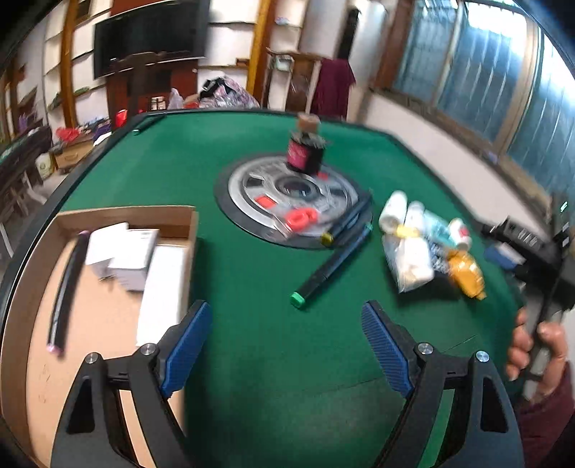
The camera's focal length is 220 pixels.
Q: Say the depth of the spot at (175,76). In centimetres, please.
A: It's roughly 143.8 centimetres from the lens.
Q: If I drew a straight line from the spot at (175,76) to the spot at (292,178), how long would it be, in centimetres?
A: That's roughly 211.5 centimetres.
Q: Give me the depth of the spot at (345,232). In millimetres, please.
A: The depth is 256 millimetres.
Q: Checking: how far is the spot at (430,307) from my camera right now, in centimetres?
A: The depth is 20.0 centimetres.
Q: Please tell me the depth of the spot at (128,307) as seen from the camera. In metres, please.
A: About 0.145 metres.
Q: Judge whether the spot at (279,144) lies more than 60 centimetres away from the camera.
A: no
